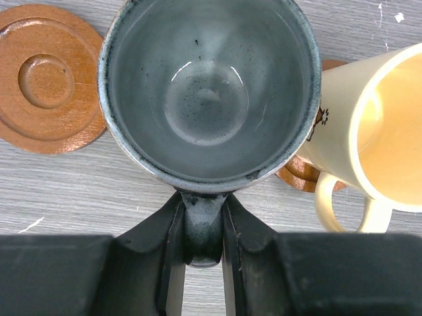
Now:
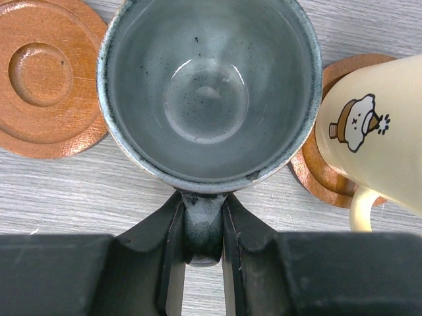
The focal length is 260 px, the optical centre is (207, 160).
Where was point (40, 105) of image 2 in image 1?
[45, 107]
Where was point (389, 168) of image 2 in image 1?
[330, 151]
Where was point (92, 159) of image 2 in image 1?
[91, 154]
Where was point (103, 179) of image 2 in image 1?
[100, 171]
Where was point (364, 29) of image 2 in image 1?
[323, 39]
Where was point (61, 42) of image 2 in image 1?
[63, 53]
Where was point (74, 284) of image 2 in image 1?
on the gripper
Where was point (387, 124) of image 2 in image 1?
[327, 117]
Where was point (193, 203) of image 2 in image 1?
moved
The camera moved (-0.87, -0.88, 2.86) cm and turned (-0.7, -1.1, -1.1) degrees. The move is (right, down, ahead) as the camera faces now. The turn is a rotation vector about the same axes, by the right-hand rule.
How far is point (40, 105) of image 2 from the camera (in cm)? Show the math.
Same point in image 1: (45, 107)
Lens distortion: small
Without the rotation = (45, 107) rotated by (0.7, 1.1, 1.1) degrees = (52, 101)
Parallax in x = 52 - 40 = 12 px
Pixels from centre = 52 - 207 = -155 px
Depth = (focal length * move right - pixels from centre * move ahead) / parallax = (260 * (-0.87) - (-155) * 2.86) / 12 = (-226.2 - (-443.3)) / 12 = 217.1 / 12 = 18.1 cm
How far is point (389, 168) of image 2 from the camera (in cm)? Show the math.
Same point in image 1: (330, 151)
Lens distortion: small
Without the rotation = (330, 151) rotated by (0.7, 1.1, 1.1) degrees = (336, 150)
Parallax in x = 336 - 389 = -53 px
Pixels from centre = 336 - 207 = 129 px
Depth = (focal length * move right - pixels from centre * move ahead) / parallax = (260 * (-0.87) - 129 * 2.86) / (-53) = (-226.2 - 368.94) / (-53) = -595.14 / (-53) = 11.2 cm
